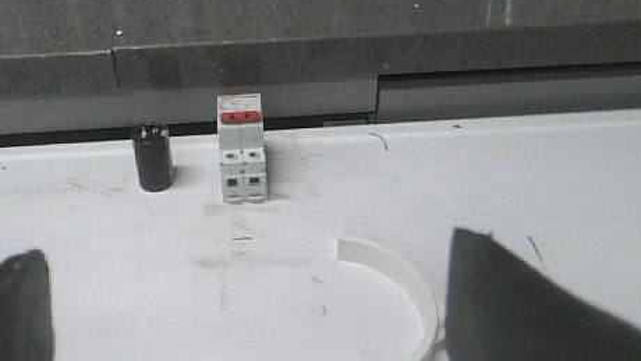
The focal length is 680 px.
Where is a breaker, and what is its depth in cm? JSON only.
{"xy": [240, 119], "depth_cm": 52.0}
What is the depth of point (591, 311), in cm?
9.0
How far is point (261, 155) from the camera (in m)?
0.52
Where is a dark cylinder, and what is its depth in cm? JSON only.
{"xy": [151, 140], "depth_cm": 53.7}
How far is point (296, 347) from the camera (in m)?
0.43
